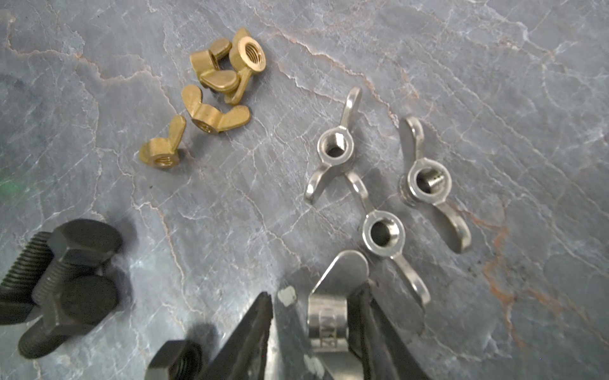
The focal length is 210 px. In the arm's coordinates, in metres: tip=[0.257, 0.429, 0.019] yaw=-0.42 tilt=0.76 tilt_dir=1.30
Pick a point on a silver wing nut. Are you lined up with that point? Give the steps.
Silver wing nut: pixel (325, 319)
Where the gripper would land if lowered vertically: (310, 307)
Offset right in the picture ~ 0.008 m
Offset up in the picture ~ -0.001 m
Picture right, in the arm's axes = (cos(yaw), sin(yaw)) = (cos(-0.42), sin(-0.42)) = (0.913, -0.408)
Picture up, in the arm's axes = (-sin(yaw), cos(yaw)) = (0.408, 0.913)
Move = offset right * picture right + offset up * picture up = 0.008 * (0.913, -0.408) + (-0.001) * (0.408, 0.913) = (0.007, -0.004) m
Target = tip + move = (0.257, 0.429) + (0.007, -0.004) = (0.264, 0.425) m
Length of the move = sqrt(0.007**2 + (-0.004)**2) = 0.008 m
Lined up (within 0.02 m)? 0.008 < 0.02, so yes
